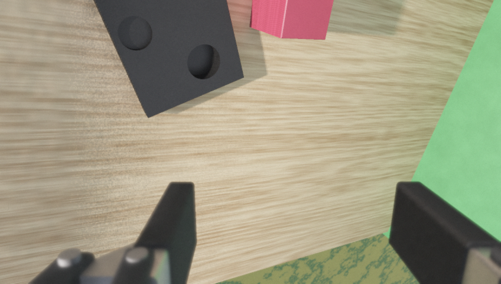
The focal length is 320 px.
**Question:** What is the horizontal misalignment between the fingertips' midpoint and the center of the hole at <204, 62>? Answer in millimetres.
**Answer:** 48

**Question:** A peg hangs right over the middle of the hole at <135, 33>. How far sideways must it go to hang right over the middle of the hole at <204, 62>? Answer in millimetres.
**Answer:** 67

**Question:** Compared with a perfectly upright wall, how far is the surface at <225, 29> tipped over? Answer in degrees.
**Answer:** 90

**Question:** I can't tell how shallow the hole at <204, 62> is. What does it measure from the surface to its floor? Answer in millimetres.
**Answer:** 15

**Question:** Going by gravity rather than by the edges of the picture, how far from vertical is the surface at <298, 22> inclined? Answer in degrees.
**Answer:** 90

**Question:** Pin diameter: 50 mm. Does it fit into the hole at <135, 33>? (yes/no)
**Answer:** No.

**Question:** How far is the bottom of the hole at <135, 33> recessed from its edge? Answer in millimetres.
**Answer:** 5

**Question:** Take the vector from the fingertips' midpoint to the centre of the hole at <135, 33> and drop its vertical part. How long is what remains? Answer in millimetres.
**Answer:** 29

